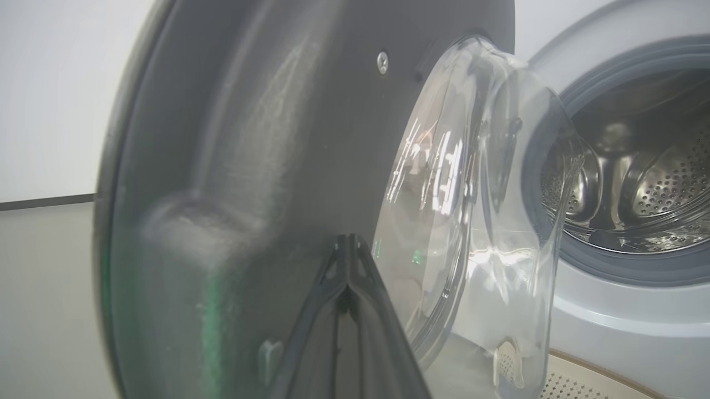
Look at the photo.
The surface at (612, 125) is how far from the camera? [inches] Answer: Close to 22.5 inches.
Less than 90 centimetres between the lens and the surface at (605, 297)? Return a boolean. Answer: True
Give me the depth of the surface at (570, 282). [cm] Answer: Approximately 44.3 centimetres.
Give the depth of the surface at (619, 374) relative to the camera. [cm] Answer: The depth is 42.8 centimetres.
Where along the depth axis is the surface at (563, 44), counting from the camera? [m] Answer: About 0.332 metres.
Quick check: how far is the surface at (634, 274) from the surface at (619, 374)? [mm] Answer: Roughly 190 millimetres in a straight line.
